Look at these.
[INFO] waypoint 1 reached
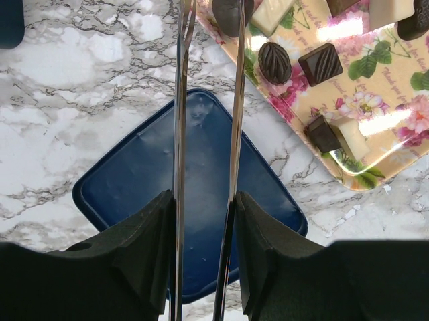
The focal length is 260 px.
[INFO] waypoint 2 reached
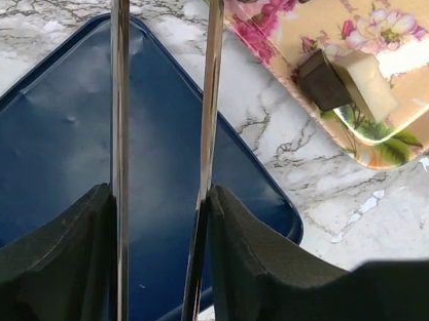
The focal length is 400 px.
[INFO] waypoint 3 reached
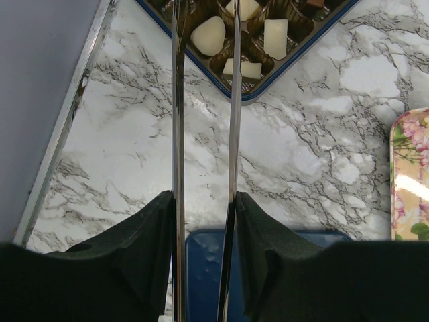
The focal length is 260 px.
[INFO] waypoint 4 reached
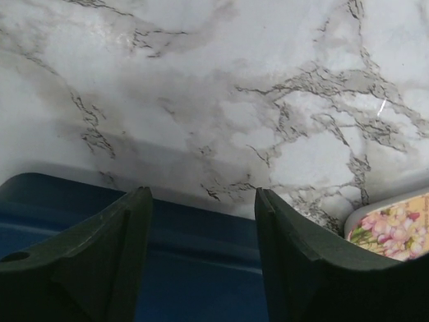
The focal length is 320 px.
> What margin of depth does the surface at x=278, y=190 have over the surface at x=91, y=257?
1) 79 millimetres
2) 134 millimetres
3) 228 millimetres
2
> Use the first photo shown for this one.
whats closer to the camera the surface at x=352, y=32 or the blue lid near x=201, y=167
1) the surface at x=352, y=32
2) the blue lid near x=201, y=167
1
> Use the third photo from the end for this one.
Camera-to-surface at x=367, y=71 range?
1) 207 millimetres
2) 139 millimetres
1
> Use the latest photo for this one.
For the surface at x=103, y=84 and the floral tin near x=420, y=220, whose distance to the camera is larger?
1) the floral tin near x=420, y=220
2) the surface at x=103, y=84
1
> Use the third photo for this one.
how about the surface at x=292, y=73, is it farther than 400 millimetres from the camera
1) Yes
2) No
2
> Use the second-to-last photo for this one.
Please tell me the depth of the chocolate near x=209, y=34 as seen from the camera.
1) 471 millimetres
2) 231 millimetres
2
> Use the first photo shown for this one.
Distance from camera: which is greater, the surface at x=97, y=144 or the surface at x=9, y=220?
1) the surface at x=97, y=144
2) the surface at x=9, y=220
2
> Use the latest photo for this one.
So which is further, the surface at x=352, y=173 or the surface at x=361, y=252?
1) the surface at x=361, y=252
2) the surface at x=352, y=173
2
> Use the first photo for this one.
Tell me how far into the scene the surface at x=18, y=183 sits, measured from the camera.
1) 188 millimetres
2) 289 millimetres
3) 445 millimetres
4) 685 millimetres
2
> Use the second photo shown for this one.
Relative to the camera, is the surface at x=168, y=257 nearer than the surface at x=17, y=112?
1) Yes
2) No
2
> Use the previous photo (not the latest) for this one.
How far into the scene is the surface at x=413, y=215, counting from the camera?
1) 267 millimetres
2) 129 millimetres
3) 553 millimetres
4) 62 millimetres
1
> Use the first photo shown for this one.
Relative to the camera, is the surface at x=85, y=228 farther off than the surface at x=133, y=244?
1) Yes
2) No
1
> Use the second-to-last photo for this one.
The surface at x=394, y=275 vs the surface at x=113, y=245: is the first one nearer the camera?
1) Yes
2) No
1
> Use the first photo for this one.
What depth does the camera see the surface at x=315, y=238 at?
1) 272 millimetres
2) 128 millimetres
1
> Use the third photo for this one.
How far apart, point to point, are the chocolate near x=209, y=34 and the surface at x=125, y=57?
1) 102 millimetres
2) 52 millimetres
1
